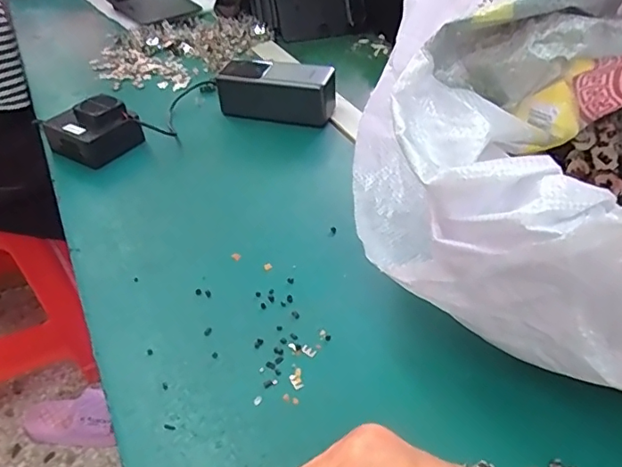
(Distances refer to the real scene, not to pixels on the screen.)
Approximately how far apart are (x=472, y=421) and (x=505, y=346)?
6.1 cm

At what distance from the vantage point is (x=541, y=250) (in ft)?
0.773

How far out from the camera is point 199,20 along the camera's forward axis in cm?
85.3

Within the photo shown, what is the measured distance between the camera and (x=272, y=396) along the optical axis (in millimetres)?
338

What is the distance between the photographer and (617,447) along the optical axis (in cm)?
31.3

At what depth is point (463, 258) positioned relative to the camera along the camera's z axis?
26.5 centimetres

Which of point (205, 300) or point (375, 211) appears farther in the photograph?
point (205, 300)

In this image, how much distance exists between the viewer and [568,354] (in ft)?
0.930

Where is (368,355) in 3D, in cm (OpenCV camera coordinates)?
(3.9, 8.3, 36.0)

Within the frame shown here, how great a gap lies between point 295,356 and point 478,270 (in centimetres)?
15.0

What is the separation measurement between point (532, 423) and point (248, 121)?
1.435ft

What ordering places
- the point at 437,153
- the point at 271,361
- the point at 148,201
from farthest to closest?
1. the point at 148,201
2. the point at 271,361
3. the point at 437,153

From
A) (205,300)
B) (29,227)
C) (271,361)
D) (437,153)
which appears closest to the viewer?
(437,153)

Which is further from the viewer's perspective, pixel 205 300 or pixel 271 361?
pixel 205 300

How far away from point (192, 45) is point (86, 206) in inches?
14.39

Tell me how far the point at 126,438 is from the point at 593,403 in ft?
0.938

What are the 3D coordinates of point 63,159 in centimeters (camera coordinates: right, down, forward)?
(-26.1, -7.9, 56.0)

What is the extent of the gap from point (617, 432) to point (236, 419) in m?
0.230

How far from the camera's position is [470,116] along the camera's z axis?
0.945 feet

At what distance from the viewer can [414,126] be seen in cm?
30.1

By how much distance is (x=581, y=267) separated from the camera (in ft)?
0.789

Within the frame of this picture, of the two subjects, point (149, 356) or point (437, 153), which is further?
point (149, 356)

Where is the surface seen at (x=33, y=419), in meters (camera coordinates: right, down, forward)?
(-0.614, 0.411, 1.172)
